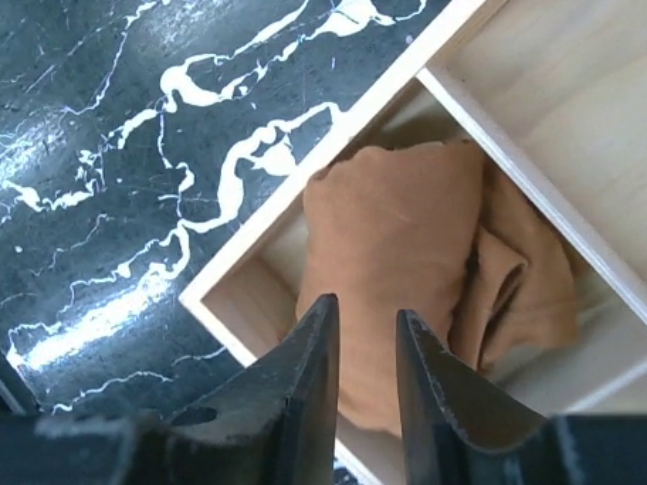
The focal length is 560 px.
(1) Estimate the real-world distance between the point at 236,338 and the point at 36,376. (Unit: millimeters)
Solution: 170
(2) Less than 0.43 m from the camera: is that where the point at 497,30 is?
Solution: yes
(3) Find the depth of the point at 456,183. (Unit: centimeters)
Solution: 16.8
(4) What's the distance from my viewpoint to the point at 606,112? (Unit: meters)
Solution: 0.176
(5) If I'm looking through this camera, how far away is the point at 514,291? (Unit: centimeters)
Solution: 17.9
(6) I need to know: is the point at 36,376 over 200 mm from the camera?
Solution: yes
